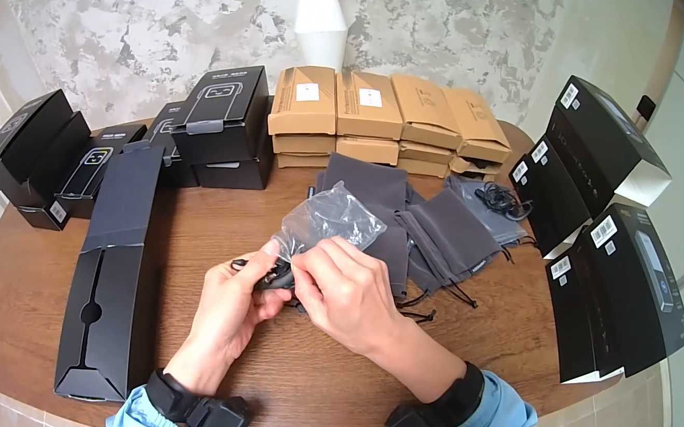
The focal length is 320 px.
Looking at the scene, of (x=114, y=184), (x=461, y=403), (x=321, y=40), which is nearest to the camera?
(x=461, y=403)

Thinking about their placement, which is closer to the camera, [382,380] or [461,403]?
[461,403]

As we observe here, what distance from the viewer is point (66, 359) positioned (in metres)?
0.200

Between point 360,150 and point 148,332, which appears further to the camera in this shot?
point 360,150

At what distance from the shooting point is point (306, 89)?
0.429 metres

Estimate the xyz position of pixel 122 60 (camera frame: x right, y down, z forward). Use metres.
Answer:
(-1.003, -0.804, 1.147)

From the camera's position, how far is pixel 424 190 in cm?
48.2

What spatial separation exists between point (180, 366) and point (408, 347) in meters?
0.196

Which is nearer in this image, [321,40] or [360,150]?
[360,150]

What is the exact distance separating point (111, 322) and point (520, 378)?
468mm

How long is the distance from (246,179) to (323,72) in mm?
209

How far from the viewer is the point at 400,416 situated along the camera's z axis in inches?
9.52

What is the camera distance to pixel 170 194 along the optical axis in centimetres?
40.3

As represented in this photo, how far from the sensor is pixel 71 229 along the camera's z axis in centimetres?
38.0

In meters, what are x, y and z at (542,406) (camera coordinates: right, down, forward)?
(0.265, 0.219, 0.282)

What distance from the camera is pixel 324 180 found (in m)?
0.435

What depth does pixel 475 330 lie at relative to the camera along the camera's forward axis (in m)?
0.347

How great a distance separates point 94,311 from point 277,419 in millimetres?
221

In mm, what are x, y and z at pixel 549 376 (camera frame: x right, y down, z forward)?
(286, 193, 311)

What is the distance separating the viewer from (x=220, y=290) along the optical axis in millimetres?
250

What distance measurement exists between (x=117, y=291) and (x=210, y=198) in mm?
210

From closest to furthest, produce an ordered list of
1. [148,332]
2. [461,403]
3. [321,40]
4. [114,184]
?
[461,403] < [148,332] < [114,184] < [321,40]

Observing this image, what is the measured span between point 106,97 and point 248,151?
5.010 ft
